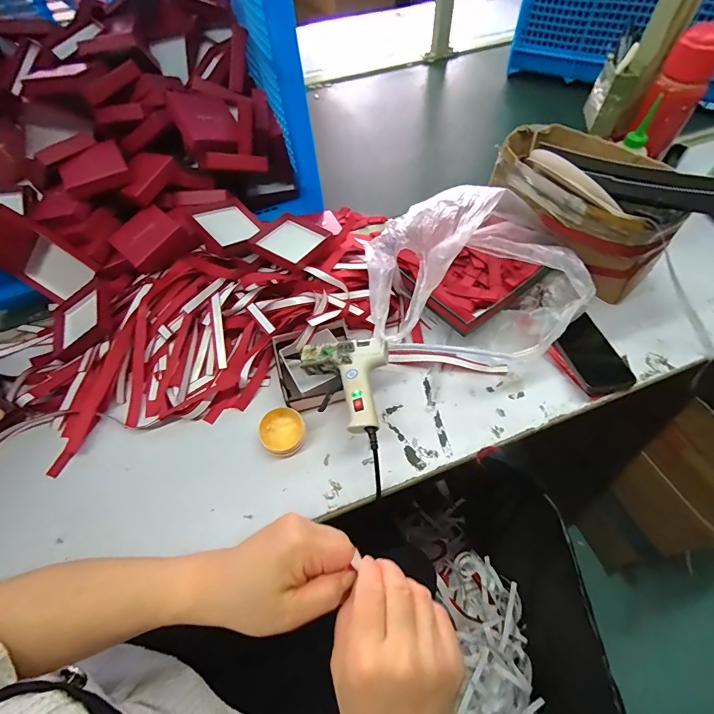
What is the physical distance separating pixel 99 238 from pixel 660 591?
4.794 ft

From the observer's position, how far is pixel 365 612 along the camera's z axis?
0.23 meters

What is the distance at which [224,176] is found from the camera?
66.9 centimetres

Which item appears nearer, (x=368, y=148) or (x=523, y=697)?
(x=523, y=697)

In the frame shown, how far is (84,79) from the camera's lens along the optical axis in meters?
0.63

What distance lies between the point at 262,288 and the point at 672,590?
1.23 metres

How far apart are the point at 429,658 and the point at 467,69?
1.37 metres

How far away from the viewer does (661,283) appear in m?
0.57

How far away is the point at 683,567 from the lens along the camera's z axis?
0.97 meters

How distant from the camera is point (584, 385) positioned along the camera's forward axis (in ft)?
1.57

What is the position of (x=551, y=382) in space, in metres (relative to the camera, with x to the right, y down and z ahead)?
(0.251, 0.033, 0.492)

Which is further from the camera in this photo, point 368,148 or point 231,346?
point 368,148

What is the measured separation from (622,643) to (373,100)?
150.3cm

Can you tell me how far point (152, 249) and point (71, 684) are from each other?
507 mm

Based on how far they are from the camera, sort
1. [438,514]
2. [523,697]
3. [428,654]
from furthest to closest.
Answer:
[438,514] > [523,697] > [428,654]

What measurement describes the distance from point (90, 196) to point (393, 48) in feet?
4.14

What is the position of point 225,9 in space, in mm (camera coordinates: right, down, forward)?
(-256, -681, 746)

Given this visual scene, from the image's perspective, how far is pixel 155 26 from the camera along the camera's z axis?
2.262 feet

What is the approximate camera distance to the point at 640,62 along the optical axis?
598 mm

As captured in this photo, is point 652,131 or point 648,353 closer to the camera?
point 648,353

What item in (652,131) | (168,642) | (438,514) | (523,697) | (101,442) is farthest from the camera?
(438,514)

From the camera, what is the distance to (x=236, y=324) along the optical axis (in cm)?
53.9

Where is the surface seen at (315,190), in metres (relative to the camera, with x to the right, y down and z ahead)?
(-0.074, -0.295, 0.676)
